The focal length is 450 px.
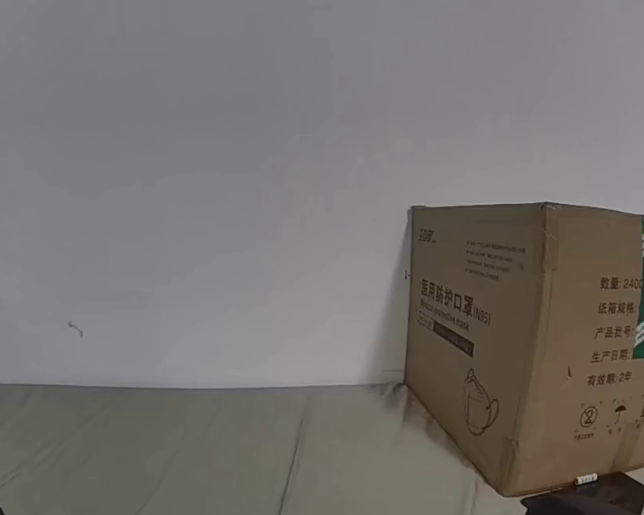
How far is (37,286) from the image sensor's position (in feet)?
3.512

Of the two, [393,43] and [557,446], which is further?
[393,43]

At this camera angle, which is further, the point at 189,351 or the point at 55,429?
the point at 189,351

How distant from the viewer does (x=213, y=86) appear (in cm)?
111.6

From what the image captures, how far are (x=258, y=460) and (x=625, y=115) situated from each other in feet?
5.143

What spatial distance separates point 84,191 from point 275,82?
58.5 cm

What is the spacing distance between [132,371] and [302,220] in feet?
2.048

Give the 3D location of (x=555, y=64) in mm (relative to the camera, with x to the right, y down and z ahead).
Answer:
(759, -620, 1260)

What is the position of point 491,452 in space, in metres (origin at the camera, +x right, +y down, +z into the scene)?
(0.319, 0.349, 0.744)

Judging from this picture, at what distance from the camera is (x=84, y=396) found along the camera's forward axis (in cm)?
102.0

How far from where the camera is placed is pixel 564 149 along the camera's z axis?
4.236 feet

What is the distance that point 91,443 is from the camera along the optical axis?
778 mm

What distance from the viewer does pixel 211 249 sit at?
1.153 metres

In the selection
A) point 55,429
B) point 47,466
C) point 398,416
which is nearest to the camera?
point 47,466

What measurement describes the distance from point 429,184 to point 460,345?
1.635 ft

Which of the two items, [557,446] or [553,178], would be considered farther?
[553,178]

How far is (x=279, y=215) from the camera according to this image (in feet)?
3.861

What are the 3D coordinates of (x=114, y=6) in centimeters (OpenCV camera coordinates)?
(-54.9, -71.4, 104.5)

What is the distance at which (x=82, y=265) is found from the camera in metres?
1.092

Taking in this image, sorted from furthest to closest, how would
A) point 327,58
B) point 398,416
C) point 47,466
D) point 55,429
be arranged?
point 327,58 > point 398,416 > point 55,429 > point 47,466

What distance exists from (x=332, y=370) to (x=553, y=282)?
732 millimetres

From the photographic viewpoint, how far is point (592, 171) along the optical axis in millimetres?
1315

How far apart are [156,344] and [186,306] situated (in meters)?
0.137
